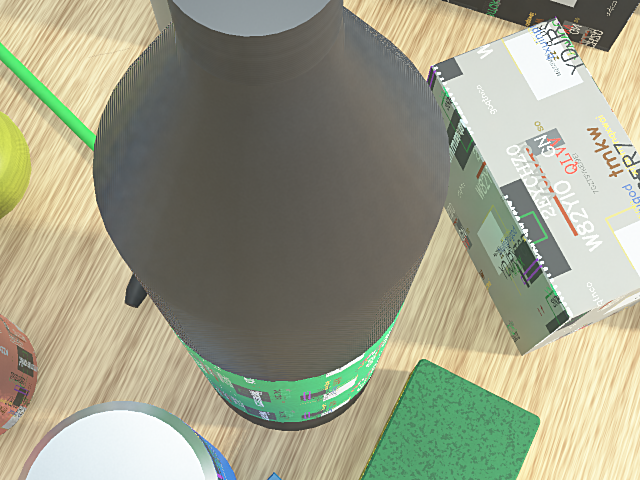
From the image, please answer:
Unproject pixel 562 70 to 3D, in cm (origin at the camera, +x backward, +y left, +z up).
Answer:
(-38.8, -11.0, 7.7)

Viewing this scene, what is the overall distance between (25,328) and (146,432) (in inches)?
5.98

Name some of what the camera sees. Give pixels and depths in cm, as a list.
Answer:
- box [540, 183]: 37.1 cm

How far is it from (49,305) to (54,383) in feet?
0.132

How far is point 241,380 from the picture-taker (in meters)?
0.280

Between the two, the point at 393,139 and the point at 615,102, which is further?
the point at 615,102

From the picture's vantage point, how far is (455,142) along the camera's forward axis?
1.306 ft

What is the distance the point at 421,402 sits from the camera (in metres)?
0.387

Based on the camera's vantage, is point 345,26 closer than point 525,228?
Yes

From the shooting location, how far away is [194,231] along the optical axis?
18.1 centimetres

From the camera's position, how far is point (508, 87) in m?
0.385

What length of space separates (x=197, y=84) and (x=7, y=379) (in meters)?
0.270

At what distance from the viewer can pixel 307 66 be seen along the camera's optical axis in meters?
0.146

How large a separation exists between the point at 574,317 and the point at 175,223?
0.223 m

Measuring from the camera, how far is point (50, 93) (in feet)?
1.532

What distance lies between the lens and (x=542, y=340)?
394 mm

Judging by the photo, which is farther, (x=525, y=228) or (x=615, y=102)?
(x=615, y=102)

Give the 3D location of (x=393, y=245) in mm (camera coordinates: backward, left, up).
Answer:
(-194, -17, -1)
